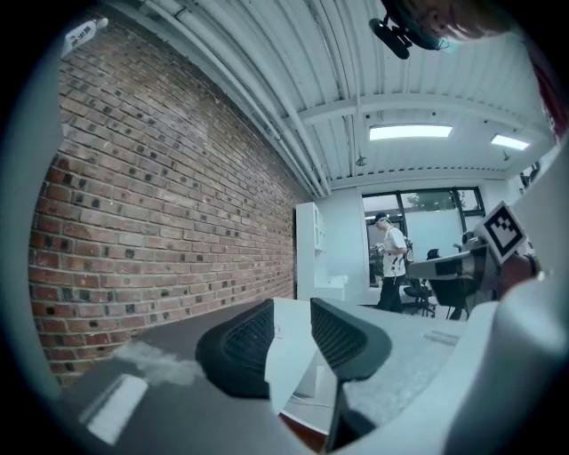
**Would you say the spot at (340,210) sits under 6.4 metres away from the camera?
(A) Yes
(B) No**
(A) Yes

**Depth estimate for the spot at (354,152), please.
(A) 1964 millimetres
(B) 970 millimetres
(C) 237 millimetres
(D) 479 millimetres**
(A) 1964 millimetres

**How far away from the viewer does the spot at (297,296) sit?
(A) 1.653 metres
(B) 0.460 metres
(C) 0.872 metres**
(A) 1.653 metres

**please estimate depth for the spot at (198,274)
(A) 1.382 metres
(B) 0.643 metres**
(B) 0.643 metres

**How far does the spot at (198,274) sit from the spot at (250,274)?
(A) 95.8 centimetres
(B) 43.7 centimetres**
(B) 43.7 centimetres

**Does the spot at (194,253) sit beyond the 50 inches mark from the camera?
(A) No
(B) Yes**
(A) No

